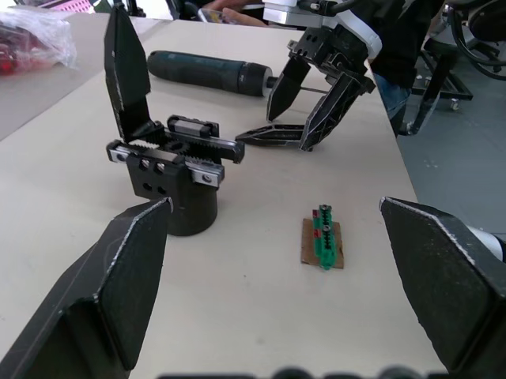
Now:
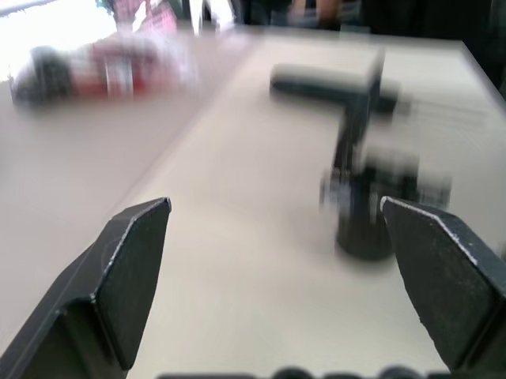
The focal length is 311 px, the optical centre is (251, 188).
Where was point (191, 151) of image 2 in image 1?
[37, 128]
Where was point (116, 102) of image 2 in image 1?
out of view
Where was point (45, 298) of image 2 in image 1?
on the gripper
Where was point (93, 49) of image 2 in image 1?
out of view
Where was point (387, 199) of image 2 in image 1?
on the gripper
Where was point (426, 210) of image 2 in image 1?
on the gripper
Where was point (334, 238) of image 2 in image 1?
hidden
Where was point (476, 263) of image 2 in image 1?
on the gripper
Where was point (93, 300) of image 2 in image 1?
on the gripper
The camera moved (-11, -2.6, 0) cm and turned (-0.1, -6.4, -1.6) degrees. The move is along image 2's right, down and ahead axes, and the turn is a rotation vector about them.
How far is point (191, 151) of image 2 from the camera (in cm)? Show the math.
Same point in image 1: (37, 128)
Lens distortion: small
With the camera's turn undone = (37, 128) rotated by (0.1, 6.4, 1.6) degrees = (86, 126)
Parallax in x = 86 - 191 = -105 px
Pixels from centre = 86 - 251 = -165 px
Depth = (focal length * move right - pixels from centre * move ahead) / parallax = (311 * (-11) - (-165) * 0) / (-105) = (-3421 - 0) / (-105) = -3421 / (-105) = 32.6 cm
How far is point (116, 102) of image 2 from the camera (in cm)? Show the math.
Same point in image 1: out of view, so can't triangulate
Estimated depth ~ 39.9 cm
